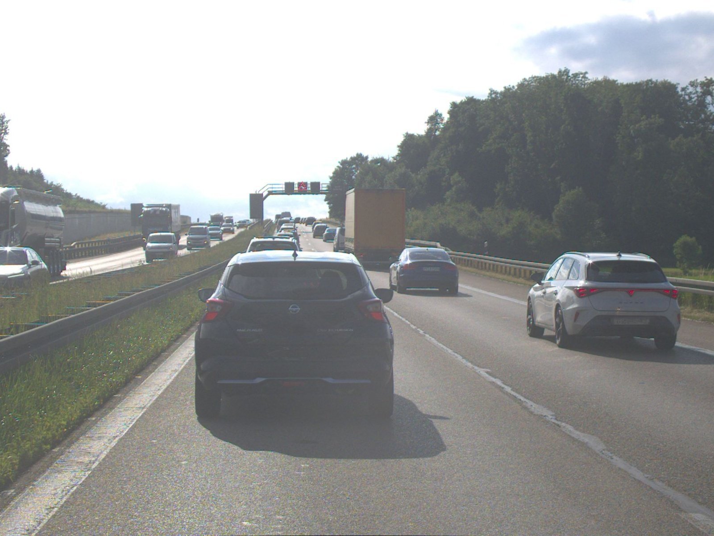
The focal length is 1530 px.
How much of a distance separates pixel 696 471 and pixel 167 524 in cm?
391

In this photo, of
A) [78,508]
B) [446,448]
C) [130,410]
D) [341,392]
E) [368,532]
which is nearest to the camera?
[368,532]

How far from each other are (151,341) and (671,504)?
1078 cm

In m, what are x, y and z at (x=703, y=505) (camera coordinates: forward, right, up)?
(9.19, 2.07, -1.41)

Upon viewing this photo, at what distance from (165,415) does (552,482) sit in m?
4.83

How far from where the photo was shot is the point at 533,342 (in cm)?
2433

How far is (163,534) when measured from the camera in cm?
810

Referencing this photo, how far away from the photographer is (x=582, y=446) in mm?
11720

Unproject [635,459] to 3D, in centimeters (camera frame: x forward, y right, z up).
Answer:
(1121, 204, -139)

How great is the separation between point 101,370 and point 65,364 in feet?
4.93

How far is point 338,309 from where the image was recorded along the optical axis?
12.8 metres

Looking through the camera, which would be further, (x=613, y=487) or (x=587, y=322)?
(x=587, y=322)

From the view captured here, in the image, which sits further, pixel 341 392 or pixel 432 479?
pixel 341 392

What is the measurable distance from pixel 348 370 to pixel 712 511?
441 centimetres

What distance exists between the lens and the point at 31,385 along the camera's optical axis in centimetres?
1176

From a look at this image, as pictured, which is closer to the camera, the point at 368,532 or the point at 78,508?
the point at 368,532

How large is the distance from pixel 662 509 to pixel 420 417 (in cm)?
450

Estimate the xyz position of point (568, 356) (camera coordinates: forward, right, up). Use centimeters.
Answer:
(2126, 293, -122)

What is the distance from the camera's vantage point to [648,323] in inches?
865

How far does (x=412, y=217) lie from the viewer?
76220mm

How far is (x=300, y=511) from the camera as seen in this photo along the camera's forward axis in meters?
8.82

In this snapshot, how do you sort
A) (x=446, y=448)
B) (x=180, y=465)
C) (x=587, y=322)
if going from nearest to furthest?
(x=180, y=465) < (x=446, y=448) < (x=587, y=322)

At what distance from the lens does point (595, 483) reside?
32.5 ft
